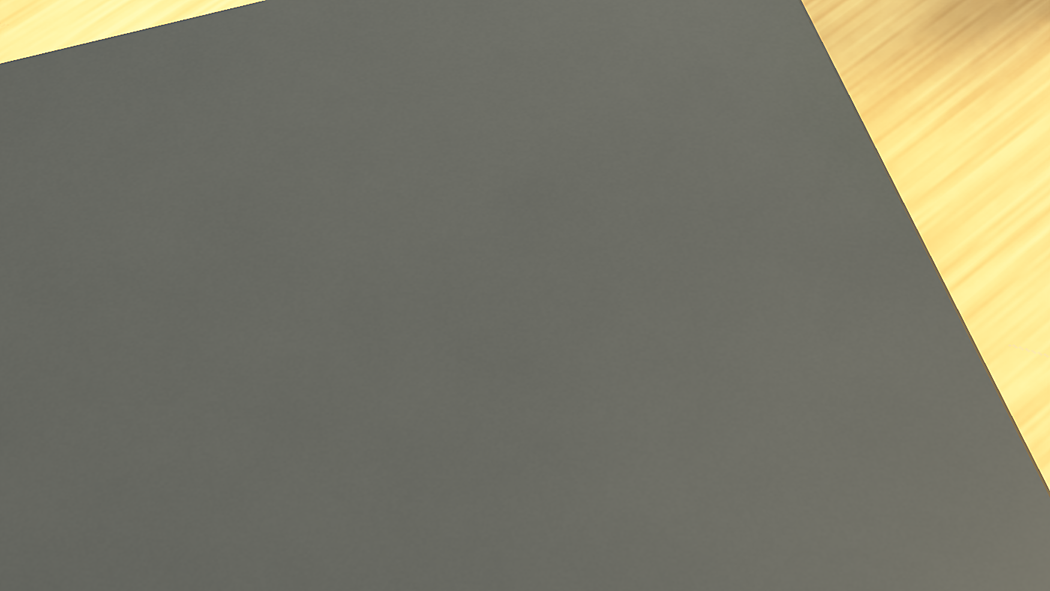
Tell me how far into the scene the spot at x=993, y=548 sits, measured from the camera.
Answer:
That's 335 mm.
closest to cam between the spot at x=629, y=79 and the spot at x=587, y=577?
Answer:
It's the spot at x=587, y=577.
Checking: how far is the spot at x=241, y=451 from my camera right now?
Answer:
349 mm or so.
What is the distance between the camera and the spot at x=109, y=70?
Answer:
I'd say 396 mm.
From where this photo was taken, how far away is the spot at x=562, y=380?
Answer:
Estimated at 355 mm.
I want to know how far the spot at x=51, y=358 is from the camera.
Answer:
It's 361 mm away.
